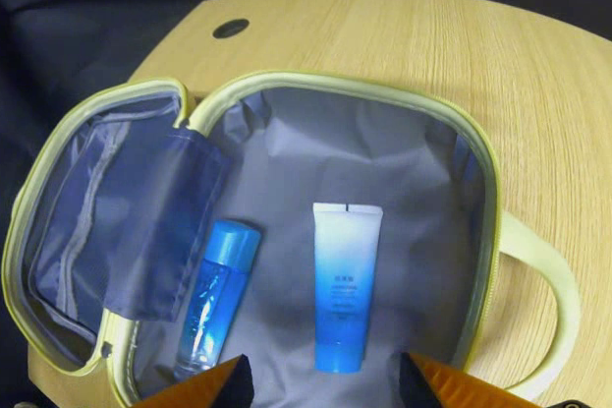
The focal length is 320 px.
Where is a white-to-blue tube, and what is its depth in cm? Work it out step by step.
Pixel: (344, 283)
Edges: (314, 288), (372, 288)
Span in pixels = 372 - 314 = 58 px
True span ≈ 3.7 cm
Depth = focal length × true span / span in pixels = 320 × 3.7 / 58 = 20.4 cm
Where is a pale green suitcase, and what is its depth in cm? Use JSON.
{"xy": [494, 190], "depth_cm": 15.3}
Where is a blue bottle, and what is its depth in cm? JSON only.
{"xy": [217, 293], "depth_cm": 21.4}
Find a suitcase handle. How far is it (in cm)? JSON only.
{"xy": [569, 300], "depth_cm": 12.4}
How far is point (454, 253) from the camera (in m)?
0.191
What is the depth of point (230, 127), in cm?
24.8
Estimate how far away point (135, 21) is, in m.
0.348
